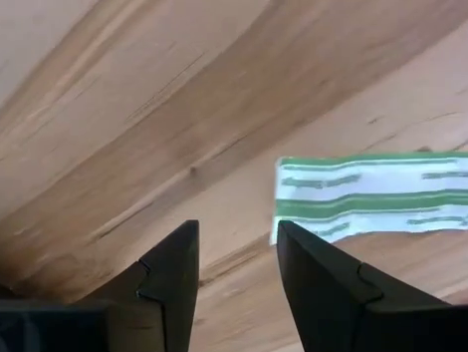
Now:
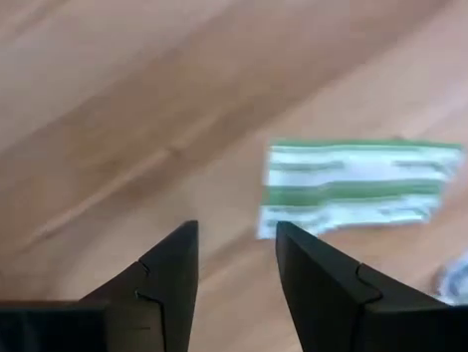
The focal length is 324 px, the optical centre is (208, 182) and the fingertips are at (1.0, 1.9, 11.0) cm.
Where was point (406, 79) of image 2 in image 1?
[429, 92]
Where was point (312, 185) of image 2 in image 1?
[327, 199]
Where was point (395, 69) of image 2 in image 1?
[413, 84]
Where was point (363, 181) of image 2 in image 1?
[388, 193]
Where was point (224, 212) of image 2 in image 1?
[240, 222]
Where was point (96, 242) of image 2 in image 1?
[138, 241]
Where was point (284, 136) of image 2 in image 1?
[293, 155]
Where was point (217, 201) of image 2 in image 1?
[233, 213]
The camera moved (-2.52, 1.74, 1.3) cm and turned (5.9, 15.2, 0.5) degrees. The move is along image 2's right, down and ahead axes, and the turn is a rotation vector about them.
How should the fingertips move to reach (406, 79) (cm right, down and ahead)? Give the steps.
In image 1: (429, 92)
Lens distortion: small
Corrected for the turn = (429, 92) rotated by (-5.9, -15.2, -0.5) degrees = (317, 135)
Parallax in x = 317 - 406 = -89 px
Pixels from centre = 317 - 208 = 109 px
Depth = (focal length * move right - pixels from centre * move ahead) / parallax = (324 * (-2.52) - 109 * 1.3) / (-89) = (-816.48 - 141.7) / (-89) = -958.18 / (-89) = 10.8 cm
Right of the camera = (x - centre x) * depth / focal length = (406 - 208) * 10.8 / 324 = 6.6 cm
Down from the camera = (y - centre y) * depth / focal length = (79 - 182) * 10.8 / 324 = -3.4 cm
Offset = (right, down, depth) - fingertips = (6.6, -3.4, 10.8) - (1.0, 1.9, 11.0) = (5.6, -5.3, -0.2) cm
Would closing now pinch that exact spot? no
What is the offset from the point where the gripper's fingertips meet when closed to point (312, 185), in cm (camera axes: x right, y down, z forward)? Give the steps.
In image 1: (327, 199)
Lens distortion: small
Corrected for the turn = (327, 199) rotated by (-5.9, -15.2, -0.5) degrees = (237, 230)
Parallax in x = 237 - 312 = -75 px
Pixels from centre = 237 - 208 = 29 px
Depth = (focal length * move right - pixels from centre * move ahead) / parallax = (324 * (-2.52) - 29 * 1.3) / (-75) = (-816.48 - 37.7) / (-75) = -854.18 / (-75) = 11.4 cm
Right of the camera = (x - centre x) * depth / focal length = (312 - 208) * 11.4 / 324 = 3.7 cm
Down from the camera = (y - centre y) * depth / focal length = (185 - 182) * 11.4 / 324 = 0.1 cm
Offset = (right, down, depth) - fingertips = (3.7, 0.1, 11.4) - (1.0, 1.9, 11.0) = (2.7, -1.8, 0.4) cm
Would closing now pinch that exact spot? maybe
